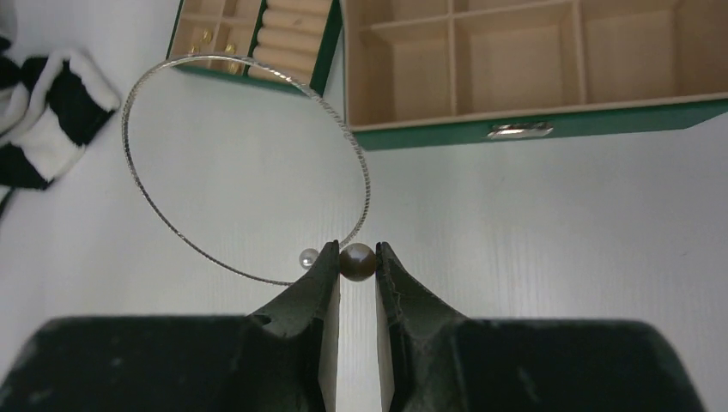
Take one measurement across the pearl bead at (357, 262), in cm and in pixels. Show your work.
Physical size ≈ 1.3 cm
Endpoints: (357, 243), (357, 281)
Size in pixels = 281 − 243 = 38 px
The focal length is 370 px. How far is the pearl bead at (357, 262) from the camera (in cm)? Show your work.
Distance = focal length × physical size / size in pixels = 370 × 1.3 / 38 = 12.7 cm
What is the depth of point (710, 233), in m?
0.246
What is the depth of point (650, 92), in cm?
25.3
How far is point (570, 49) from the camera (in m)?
0.252
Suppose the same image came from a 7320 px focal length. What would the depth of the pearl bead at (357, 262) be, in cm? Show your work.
Distance = focal length × physical size / size in pixels = 7320 × 1.3 / 38 = 250.4 cm
